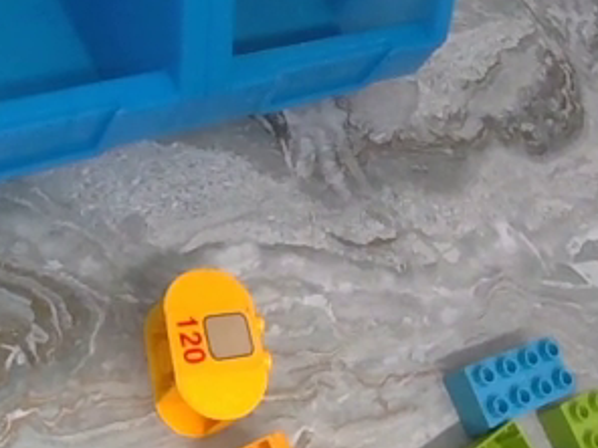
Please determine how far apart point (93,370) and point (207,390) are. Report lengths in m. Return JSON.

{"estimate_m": 0.051}

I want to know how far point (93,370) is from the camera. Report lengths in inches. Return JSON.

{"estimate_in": 12.7}

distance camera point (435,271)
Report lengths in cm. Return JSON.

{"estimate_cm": 42.2}

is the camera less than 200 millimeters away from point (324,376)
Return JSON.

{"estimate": false}

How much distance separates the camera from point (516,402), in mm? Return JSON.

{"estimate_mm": 378}

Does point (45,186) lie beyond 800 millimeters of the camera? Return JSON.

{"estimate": false}

